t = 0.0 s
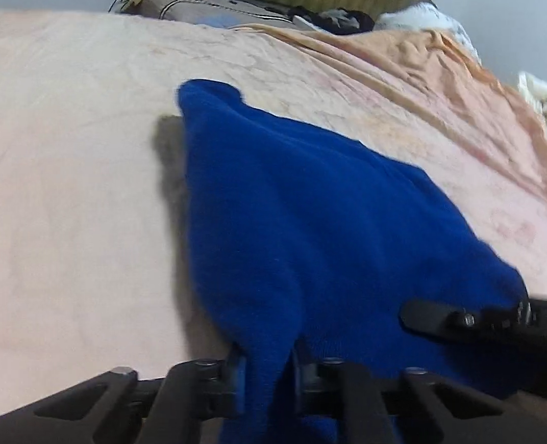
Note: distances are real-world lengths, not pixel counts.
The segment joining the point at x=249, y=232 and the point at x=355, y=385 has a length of 9.7 cm.
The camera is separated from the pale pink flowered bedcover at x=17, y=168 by 20.3 cm.
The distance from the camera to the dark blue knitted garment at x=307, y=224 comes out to 19.9 cm.
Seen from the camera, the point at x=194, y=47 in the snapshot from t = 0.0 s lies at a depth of 48.3 cm.
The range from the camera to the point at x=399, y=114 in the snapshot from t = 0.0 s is 52.6 cm.
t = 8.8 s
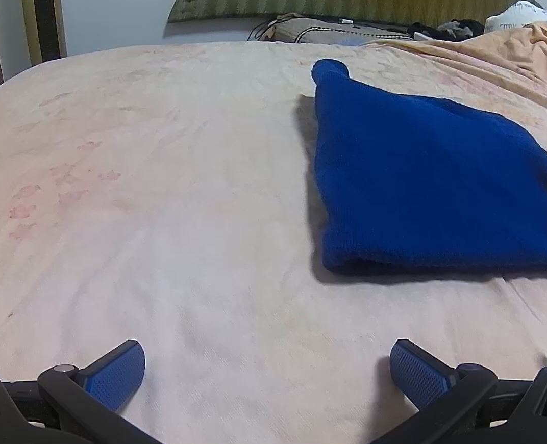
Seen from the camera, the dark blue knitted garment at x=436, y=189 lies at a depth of 22.0 cm.
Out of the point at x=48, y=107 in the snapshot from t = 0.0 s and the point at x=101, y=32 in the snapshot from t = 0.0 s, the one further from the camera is the point at x=101, y=32 in the snapshot from t = 0.0 s.
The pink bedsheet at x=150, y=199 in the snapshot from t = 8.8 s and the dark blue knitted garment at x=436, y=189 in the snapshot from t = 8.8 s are 18.5 cm apart.
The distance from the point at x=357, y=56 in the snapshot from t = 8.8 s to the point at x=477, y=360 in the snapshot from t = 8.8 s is 61.9 cm.
